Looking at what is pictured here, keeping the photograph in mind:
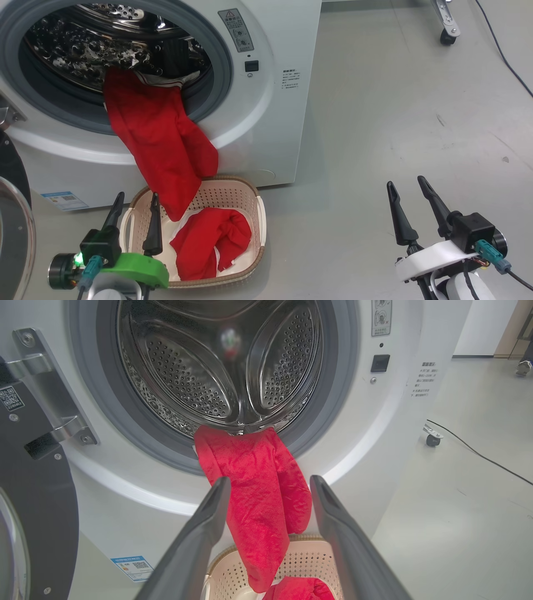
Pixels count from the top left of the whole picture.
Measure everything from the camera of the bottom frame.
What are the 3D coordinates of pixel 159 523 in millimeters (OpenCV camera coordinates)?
(-178, 104, 335)

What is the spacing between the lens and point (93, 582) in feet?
1.491

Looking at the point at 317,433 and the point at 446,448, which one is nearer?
the point at 317,433

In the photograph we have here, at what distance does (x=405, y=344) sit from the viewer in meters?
0.238

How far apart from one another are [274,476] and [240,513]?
0.074 metres

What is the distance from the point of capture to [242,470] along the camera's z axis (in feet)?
0.974

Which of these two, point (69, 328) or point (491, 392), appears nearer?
point (69, 328)

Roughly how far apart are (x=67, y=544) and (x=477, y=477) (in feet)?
3.776

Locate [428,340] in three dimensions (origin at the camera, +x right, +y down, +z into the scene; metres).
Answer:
(0.188, -0.140, 0.228)

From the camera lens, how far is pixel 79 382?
0.222 metres

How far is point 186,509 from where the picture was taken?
0.333 meters

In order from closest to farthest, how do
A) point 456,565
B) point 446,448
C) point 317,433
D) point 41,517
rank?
point 41,517
point 317,433
point 456,565
point 446,448

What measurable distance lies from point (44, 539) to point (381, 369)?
0.423 meters

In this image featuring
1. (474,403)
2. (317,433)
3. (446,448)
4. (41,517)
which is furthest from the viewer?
(474,403)

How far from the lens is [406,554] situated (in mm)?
510

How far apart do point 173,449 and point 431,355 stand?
1.167ft

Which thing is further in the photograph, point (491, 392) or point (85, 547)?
point (491, 392)

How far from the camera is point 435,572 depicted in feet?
1.543

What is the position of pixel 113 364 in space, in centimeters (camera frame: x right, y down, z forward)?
(-17.8, -11.1, 22.8)

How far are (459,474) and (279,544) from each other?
844mm

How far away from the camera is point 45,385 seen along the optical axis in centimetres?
20.6

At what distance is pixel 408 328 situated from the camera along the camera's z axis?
0.227 metres

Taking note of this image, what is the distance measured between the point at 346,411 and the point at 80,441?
0.362m
